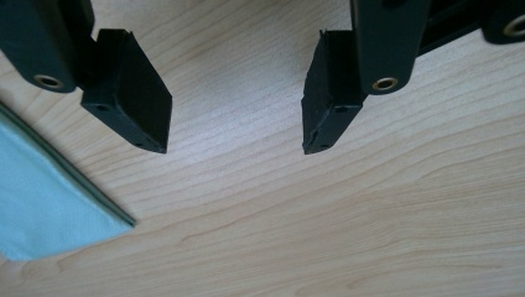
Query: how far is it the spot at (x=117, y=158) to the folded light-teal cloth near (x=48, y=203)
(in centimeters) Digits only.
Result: 7.3
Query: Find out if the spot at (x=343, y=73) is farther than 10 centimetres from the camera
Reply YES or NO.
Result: NO
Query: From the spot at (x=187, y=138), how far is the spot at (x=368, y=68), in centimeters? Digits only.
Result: 10.3
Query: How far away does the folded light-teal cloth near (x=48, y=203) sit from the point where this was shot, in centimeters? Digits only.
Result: 18.0
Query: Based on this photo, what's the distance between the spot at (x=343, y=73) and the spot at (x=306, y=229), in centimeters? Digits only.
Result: 12.5
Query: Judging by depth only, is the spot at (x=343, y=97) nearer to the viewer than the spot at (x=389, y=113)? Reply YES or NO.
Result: YES
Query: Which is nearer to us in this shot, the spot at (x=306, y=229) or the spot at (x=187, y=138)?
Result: spot at (x=187, y=138)
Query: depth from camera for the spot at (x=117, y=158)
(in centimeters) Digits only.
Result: 15.3
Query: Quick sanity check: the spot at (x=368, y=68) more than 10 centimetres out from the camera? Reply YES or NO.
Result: NO
